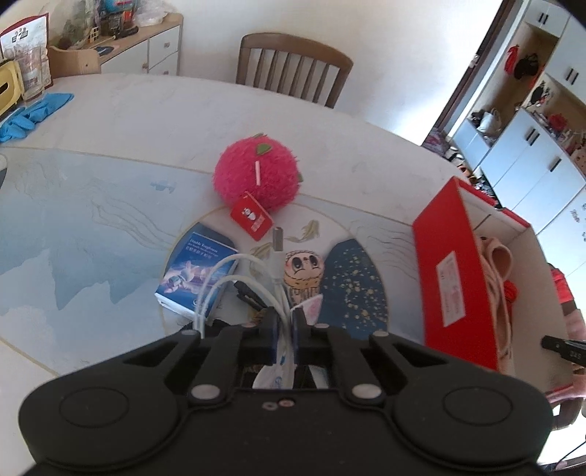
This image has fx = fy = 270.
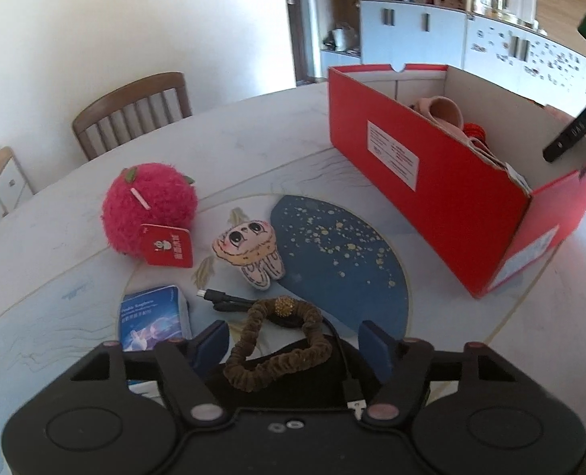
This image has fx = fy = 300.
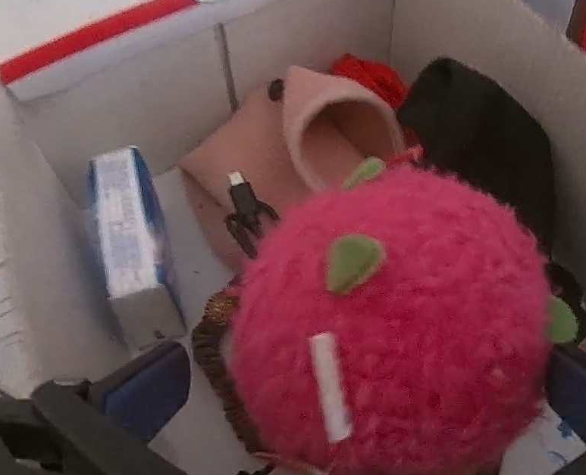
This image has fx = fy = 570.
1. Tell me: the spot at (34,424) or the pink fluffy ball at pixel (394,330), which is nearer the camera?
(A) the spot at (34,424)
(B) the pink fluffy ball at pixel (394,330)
A
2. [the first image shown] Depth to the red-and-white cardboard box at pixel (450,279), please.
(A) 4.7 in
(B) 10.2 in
B
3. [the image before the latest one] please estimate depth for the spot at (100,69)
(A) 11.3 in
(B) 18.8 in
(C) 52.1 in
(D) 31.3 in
D
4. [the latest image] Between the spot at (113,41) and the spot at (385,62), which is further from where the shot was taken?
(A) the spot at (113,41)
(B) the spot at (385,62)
B
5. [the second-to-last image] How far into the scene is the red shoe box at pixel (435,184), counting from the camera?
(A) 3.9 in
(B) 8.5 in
B
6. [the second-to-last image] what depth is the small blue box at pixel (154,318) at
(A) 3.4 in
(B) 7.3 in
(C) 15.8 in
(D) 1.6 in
B
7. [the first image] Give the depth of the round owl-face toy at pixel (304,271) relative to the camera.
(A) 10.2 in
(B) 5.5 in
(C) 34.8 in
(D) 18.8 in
A
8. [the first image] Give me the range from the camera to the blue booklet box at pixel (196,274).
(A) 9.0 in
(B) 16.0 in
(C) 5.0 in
A
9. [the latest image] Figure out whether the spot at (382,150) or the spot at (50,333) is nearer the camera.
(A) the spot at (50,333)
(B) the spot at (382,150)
A
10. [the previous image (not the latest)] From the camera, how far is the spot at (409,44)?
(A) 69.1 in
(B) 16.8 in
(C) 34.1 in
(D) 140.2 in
A
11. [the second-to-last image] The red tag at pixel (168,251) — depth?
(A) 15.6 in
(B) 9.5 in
B
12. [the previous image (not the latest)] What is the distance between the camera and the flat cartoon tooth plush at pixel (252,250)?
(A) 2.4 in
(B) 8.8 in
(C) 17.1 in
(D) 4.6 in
B
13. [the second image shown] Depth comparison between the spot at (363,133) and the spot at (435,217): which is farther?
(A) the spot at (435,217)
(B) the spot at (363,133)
B
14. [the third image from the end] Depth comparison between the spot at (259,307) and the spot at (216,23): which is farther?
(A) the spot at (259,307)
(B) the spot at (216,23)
B
